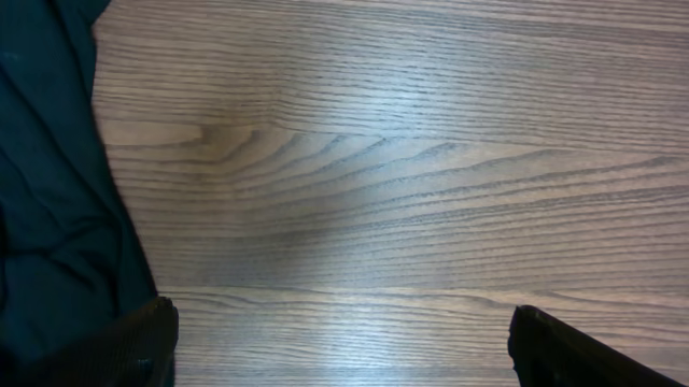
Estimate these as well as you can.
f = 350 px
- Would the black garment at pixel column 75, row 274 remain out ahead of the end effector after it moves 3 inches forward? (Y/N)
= Y.
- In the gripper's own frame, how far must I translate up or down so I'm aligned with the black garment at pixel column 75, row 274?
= Down 3.5 inches.
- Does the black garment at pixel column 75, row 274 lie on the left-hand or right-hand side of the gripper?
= left
